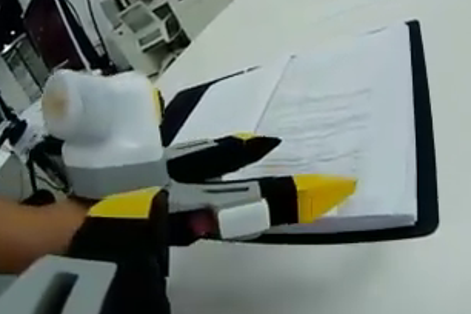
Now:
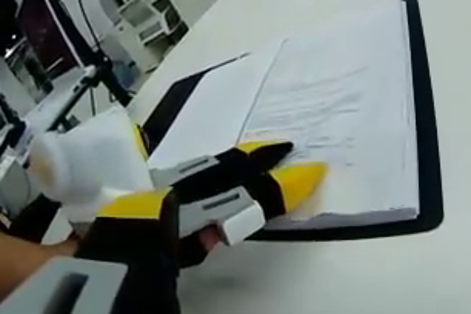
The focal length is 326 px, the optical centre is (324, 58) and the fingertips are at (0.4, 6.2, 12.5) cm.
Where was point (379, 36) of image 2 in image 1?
[383, 58]
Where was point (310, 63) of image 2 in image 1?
[316, 80]
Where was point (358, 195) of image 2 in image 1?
[362, 203]
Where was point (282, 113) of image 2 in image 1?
[289, 125]
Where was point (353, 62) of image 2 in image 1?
[358, 81]
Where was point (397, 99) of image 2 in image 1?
[400, 117]
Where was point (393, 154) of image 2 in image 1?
[394, 168]
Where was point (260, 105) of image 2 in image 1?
[269, 117]
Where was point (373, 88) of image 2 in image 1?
[377, 107]
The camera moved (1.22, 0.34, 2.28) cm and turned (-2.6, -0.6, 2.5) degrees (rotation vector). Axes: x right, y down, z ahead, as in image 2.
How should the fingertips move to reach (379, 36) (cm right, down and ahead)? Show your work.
In image 1: (383, 58)
Lens distortion: small
Corrected for the turn = (383, 58) rotated by (2.6, 0.6, -2.5) degrees = (386, 41)
Shift in x = 386 − 379 = 7 px, too small to triangulate
Depth ≈ 36.6 cm
Right of the camera = (x − centre x) × depth / focal length = (379 − 324) × 36.6 / 326 = 6.2 cm
Down from the camera = (y − centre y) × depth / focal length = (36 − 58) × 36.6 / 326 = -2.5 cm
Offset = (right, down, depth) − fingertips = (6.2, -2.5, 36.6) − (0.4, 6.2, 12.5) = (5.8, -8.7, 24.1) cm
Would the fingertips close on that exact spot? no
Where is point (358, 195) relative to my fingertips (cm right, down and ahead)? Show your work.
In image 1: (362, 203)
Lens distortion: too large to triangulate
Depth ≈ 20.6 cm
Right of the camera ≈ 2.3 cm
Down from the camera ≈ 9.2 cm
Offset = (right, down, depth) − fingertips = (2.3, 9.2, 20.6) − (0.4, 6.2, 12.5) = (1.9, 3.0, 8.1) cm
Would the fingertips close on that exact spot? no
